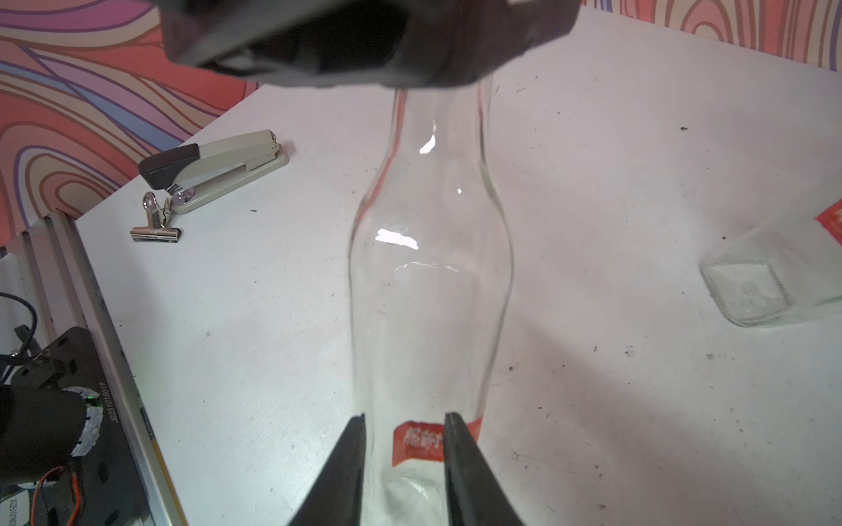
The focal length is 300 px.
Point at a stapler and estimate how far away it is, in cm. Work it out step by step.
Location: (197, 172)
Opposite edges: (158, 189), (274, 135)
Span in pixels = sqrt((274 - 158)**2 + (189 - 135)**2) = 128 px
Physical span ~ 14.1 cm
Distance = focal length * physical span / span in pixels = 300 * 14.1 / 128 = 33.0 cm
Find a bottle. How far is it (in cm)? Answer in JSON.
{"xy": [755, 291], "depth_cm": 23.0}
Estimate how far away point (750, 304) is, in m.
0.23
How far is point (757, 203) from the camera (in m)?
0.26
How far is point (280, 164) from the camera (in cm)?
37.3
